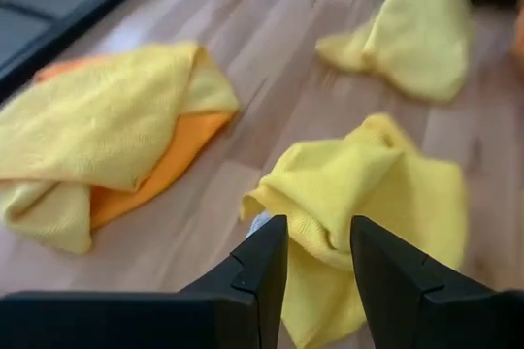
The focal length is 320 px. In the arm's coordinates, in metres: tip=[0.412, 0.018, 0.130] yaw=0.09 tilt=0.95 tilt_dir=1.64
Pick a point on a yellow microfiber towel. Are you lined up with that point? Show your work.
Yellow microfiber towel: at (364, 174)
Going straight down, the gripper lands at: (305, 307)
Offset right in the image: about 0.040 m
Offset up in the image: about 0.077 m
Image right, in the arm's axes = (cos(yaw), sin(yaw)) = (cos(0.09), sin(0.09)) = (0.996, 0.090)
Image up, in the arm's axes = (-sin(yaw), cos(yaw)) = (-0.090, 0.996)
Move = offset right * image right + offset up * image up = 0.040 * (0.996, 0.090) + 0.077 * (-0.090, 0.996) = (0.033, 0.080) m
New position = tip + move = (0.412, 0.018) + (0.033, 0.080) = (0.445, 0.098) m
Distance to move = sqrt(0.033^2 + 0.080^2) = 0.087 m
Lined up (within 0.02 m)? 0.087 >= 0.02, so no
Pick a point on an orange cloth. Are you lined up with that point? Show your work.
Orange cloth: at (198, 127)
Going straight down, the gripper lands at: (305, 307)
Offset right in the image: about -0.094 m
Offset up in the image: about 0.150 m
Image right, in the arm's axes = (cos(yaw), sin(yaw)) = (cos(0.09), sin(0.09)) = (0.996, 0.090)
Image up, in the arm's axes = (-sin(yaw), cos(yaw)) = (-0.090, 0.996)
Move = offset right * image right + offset up * image up = -0.094 * (0.996, 0.090) + 0.150 * (-0.090, 0.996) = (-0.107, 0.141) m
New position = tip + move = (0.412, 0.018) + (-0.107, 0.141) = (0.305, 0.159) m
Distance to move = sqrt((-0.107)^2 + 0.141^2) = 0.177 m
Lined up (within 0.02 m)? 0.177 >= 0.02, so no
